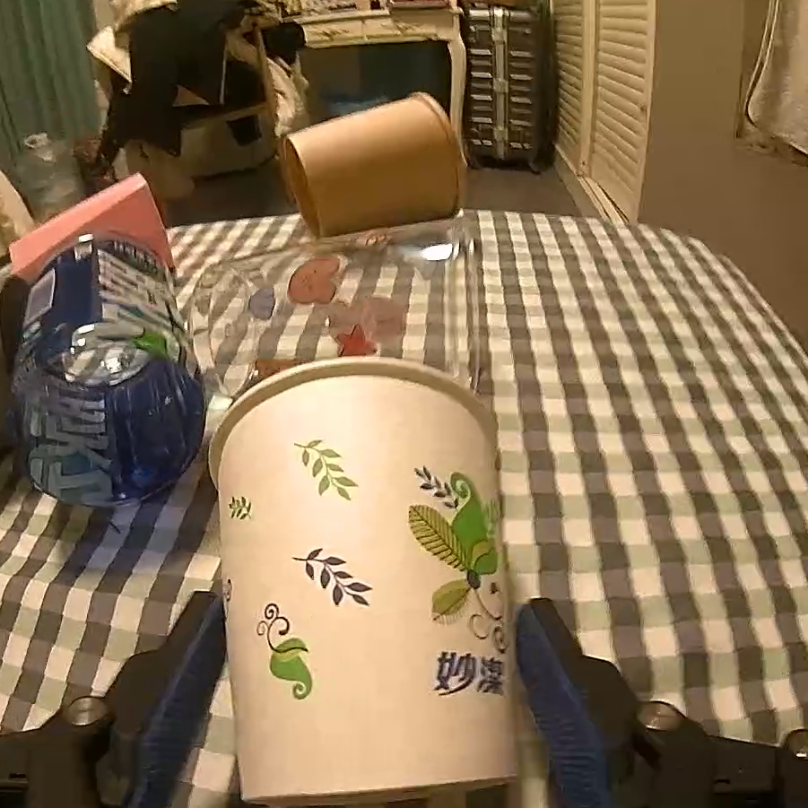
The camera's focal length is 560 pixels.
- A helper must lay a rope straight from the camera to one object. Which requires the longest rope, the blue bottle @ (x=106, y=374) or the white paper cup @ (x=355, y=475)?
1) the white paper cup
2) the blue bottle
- 2) the blue bottle
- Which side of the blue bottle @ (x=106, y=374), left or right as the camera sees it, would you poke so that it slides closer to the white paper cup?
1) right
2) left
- 2) left
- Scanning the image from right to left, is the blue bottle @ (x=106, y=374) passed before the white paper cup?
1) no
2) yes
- 1) no
